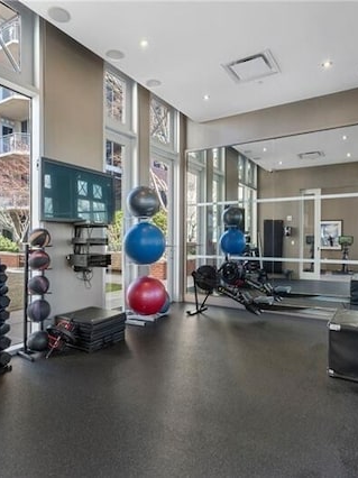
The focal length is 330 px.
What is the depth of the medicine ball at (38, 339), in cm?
414.8
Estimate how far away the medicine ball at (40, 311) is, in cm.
411.7
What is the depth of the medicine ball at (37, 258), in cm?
402.7
